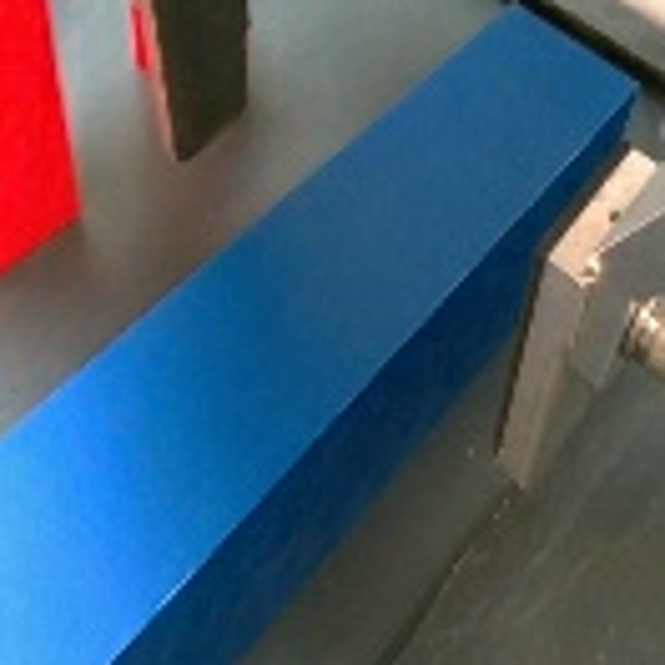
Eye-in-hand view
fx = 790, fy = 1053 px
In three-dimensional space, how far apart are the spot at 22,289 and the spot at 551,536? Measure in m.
0.13m
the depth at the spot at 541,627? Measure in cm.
13cm
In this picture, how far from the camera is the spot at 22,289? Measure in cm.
20cm
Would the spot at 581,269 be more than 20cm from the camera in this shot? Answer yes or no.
No
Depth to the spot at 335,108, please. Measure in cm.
25cm
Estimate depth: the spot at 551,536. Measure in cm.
15cm
